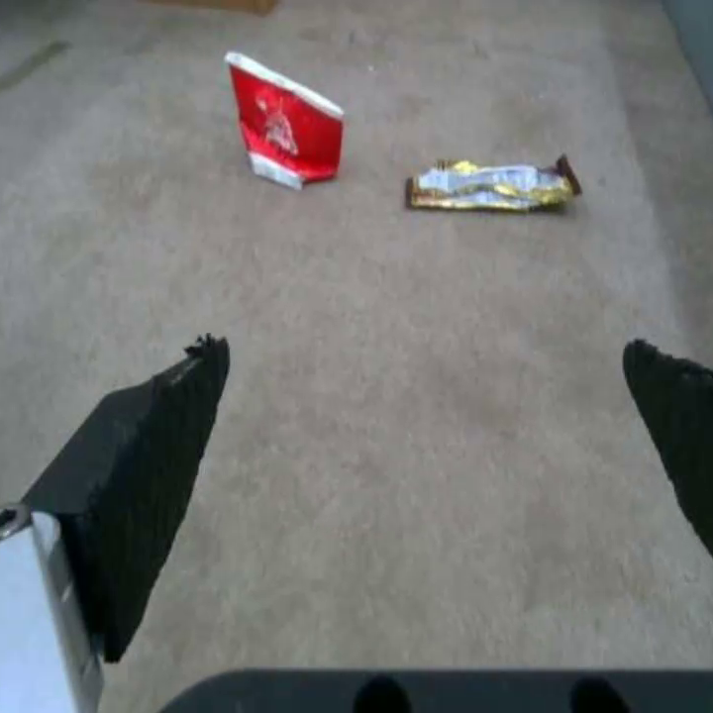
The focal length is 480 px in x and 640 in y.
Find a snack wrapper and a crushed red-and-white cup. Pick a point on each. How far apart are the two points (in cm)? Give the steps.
Snack wrapper: pixel (490, 185), depth ≈ 57.3 cm
Crushed red-and-white cup: pixel (286, 125), depth ≈ 56.5 cm
Offset across the image ≈ 24.7 cm
Depth offset = 57.3 − 56.5 = 0.8 cm
Distance = √(offset across the image² + depth offset²) = √(24.7² + 0.8²) = 24.7 cm
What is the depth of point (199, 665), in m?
0.282
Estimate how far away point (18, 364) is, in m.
0.415
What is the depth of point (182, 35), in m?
0.880
